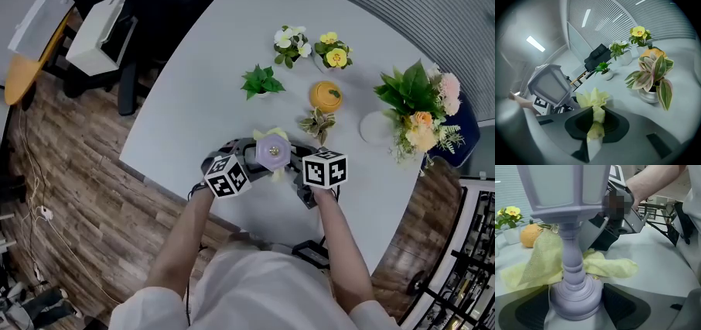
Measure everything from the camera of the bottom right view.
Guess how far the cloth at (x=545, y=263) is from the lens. 7.8 cm
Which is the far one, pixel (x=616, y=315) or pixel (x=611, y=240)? pixel (x=611, y=240)
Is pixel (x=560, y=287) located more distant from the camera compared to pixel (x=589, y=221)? no
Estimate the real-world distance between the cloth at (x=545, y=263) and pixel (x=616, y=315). 9.0 cm
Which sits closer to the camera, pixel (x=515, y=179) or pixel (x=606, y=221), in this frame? pixel (x=606, y=221)
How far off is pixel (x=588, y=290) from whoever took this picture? 8.5 cm
